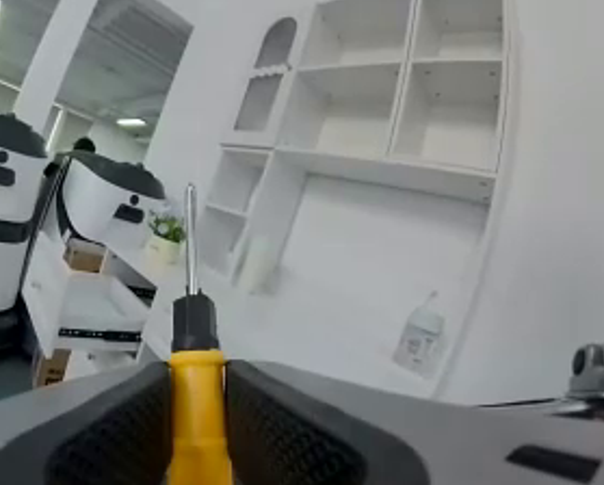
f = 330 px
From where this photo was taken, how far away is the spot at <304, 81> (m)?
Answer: 1.160
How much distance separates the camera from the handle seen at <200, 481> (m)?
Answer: 0.100
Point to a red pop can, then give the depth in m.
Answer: no red pop can in this image
